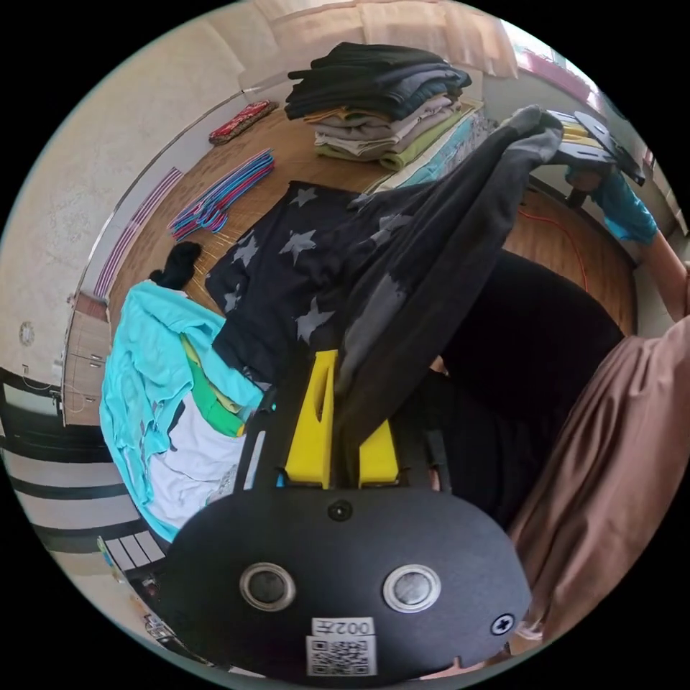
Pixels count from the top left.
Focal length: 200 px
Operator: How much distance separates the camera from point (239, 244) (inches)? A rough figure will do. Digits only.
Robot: 14
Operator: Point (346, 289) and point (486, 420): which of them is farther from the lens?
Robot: point (346, 289)
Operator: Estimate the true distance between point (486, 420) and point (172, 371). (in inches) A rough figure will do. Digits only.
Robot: 19
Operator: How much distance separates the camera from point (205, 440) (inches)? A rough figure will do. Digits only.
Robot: 11
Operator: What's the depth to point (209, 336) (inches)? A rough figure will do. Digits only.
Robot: 13
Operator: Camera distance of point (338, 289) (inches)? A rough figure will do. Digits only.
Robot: 10
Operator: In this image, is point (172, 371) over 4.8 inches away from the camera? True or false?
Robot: true
